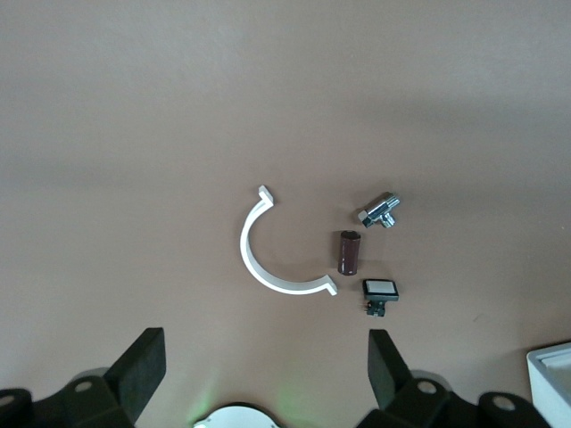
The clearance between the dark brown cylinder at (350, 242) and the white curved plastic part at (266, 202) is 19 mm.
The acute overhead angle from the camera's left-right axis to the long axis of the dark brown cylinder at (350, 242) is 89°.
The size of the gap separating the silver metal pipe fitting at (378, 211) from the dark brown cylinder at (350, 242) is 19 mm.
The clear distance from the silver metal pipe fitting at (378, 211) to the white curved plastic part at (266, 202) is 92 mm.
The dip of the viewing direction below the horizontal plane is 68°.
